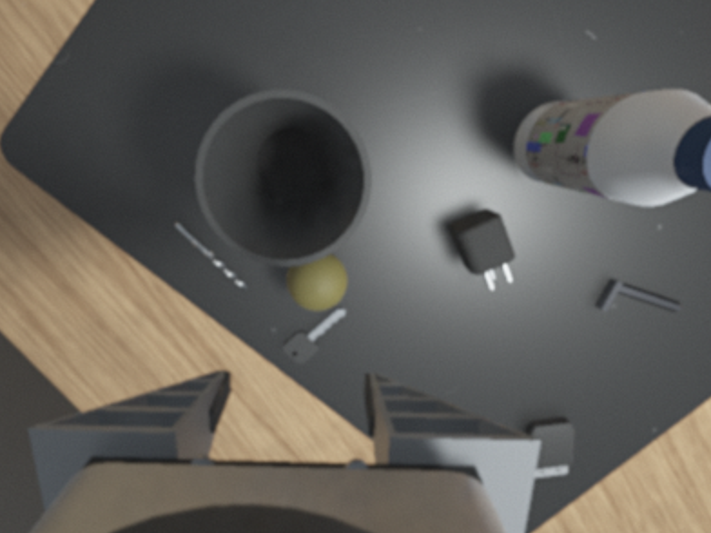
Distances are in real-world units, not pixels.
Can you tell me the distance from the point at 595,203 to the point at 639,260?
58 mm

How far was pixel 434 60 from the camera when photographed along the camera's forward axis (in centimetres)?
24.6

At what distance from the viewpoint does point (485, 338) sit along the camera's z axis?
316 mm

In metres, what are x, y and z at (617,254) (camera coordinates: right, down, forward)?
(0.186, -0.009, 0.306)

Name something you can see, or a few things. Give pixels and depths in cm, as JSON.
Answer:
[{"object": "plug", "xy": [483, 243], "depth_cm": 26.2}, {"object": "bottle", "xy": [648, 147], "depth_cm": 17.8}, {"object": "cup", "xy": [283, 178], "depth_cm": 25.4}, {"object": "hex key", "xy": [633, 292], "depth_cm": 30.9}, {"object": "ball", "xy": [318, 283], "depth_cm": 24.3}]

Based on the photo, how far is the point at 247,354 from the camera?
29.8cm

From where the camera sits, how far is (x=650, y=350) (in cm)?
33.7

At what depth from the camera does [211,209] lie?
6.54 inches

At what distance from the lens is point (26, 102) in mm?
224

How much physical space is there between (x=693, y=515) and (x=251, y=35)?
542 mm

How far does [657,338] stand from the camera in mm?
333

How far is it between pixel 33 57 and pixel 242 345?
0.736ft

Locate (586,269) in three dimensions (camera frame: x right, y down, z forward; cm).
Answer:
(16.5, 0.1, 30.7)

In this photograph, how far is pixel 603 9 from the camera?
249mm
